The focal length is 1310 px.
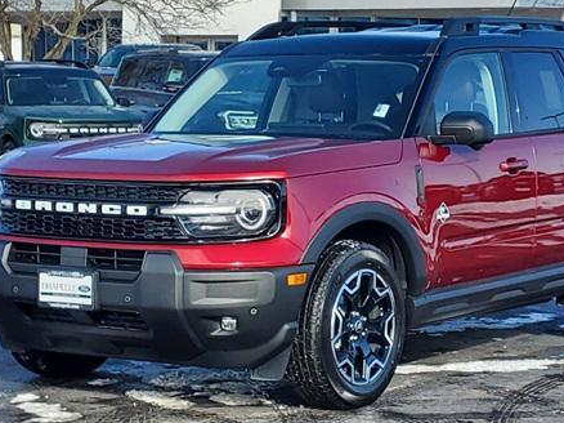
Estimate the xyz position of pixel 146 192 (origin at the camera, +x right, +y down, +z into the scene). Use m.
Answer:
(-0.62, -0.09, 5.97)

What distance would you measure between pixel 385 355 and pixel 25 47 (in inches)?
915

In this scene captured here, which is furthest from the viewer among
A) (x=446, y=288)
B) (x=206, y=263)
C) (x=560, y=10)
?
(x=560, y=10)

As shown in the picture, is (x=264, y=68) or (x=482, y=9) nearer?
(x=264, y=68)

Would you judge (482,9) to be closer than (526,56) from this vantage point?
No

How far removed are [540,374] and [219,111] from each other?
7.72ft

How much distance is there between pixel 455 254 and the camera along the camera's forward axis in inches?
275

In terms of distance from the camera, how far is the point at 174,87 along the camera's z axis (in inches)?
774

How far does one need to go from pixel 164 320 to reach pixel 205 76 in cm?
254

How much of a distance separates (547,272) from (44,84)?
36.3 ft

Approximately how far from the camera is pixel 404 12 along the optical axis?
43601 mm

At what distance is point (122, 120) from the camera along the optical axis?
53.7 feet

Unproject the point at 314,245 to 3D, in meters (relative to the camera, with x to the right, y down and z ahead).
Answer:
(0.15, 0.16, 6.09)

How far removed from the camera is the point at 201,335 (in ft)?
19.4

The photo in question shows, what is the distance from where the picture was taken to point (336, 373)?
6245 millimetres

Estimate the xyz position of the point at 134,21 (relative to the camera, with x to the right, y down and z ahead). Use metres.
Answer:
(-4.61, -5.94, 40.94)

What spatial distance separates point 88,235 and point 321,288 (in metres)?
1.11

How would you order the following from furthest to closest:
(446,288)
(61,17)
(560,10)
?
(560,10) > (61,17) > (446,288)

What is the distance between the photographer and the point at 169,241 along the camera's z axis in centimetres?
591

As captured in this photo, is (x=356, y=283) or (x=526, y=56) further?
(x=526, y=56)

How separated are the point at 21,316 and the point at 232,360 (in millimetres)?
1074

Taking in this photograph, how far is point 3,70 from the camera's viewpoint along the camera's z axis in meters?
17.7

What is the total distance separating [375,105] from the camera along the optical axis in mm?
7064
